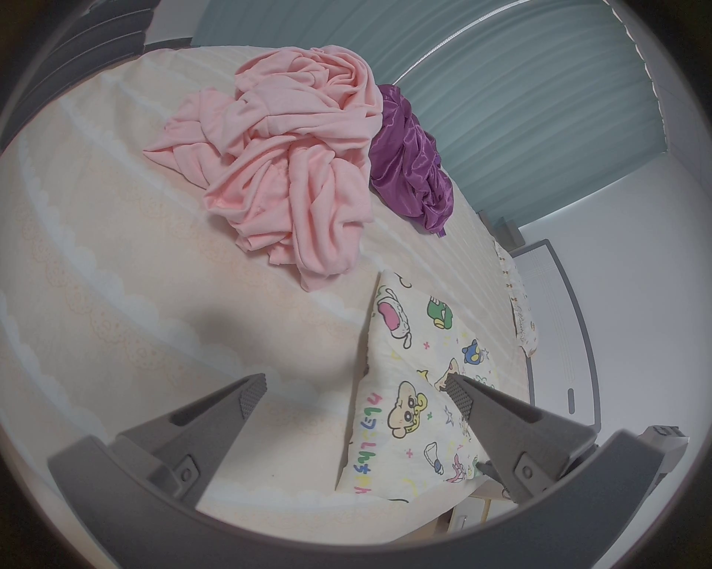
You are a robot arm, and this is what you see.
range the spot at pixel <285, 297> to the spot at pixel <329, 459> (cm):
12.8
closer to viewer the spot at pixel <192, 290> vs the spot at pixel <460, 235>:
spot at pixel <192, 290>
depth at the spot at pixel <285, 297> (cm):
14.0
